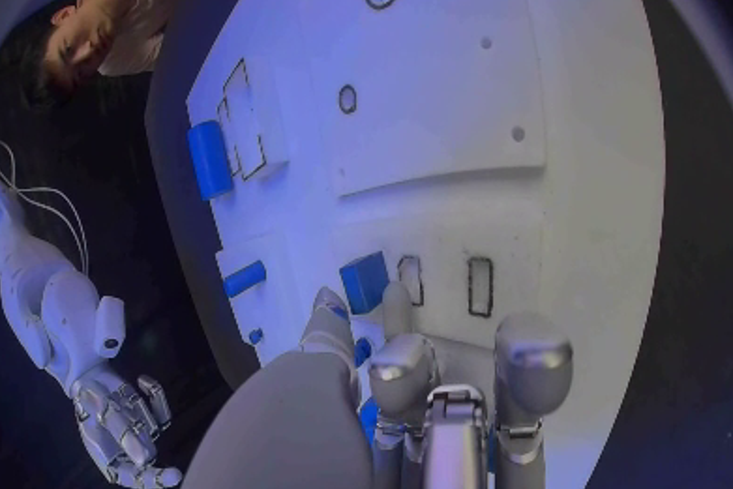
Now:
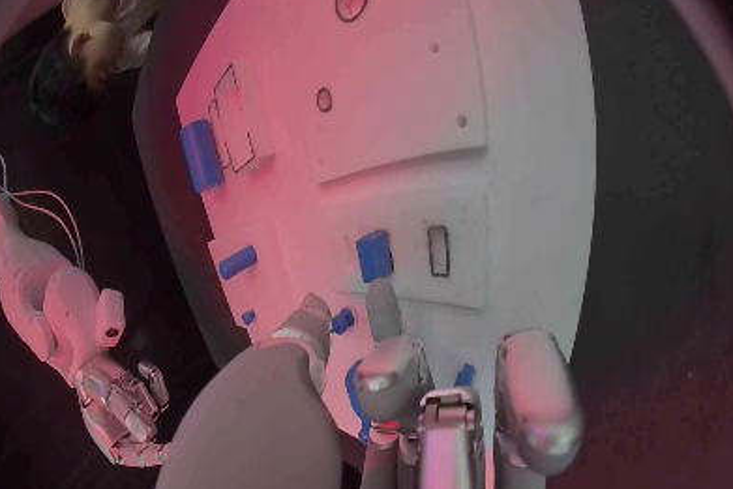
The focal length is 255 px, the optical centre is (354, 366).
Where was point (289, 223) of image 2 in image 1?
[303, 240]
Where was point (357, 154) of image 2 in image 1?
[386, 165]
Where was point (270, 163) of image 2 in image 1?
[284, 171]
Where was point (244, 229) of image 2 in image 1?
[253, 242]
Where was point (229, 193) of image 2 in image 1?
[238, 203]
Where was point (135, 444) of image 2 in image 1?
[133, 466]
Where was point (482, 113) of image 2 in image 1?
[542, 127]
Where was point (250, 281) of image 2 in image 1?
[258, 299]
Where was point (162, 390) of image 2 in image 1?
[163, 408]
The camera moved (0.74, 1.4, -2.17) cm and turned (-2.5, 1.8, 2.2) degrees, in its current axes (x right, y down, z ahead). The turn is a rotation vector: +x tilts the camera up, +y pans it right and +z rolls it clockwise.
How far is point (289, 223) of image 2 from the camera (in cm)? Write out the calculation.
Match in image 1: (303, 240)
Lens distortion: too large to triangulate
Depth by eye ≈ 20.0 cm
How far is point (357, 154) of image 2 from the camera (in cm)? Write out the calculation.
Match in image 1: (386, 165)
Lens distortion: too large to triangulate
Depth by eye ≈ 12.7 cm
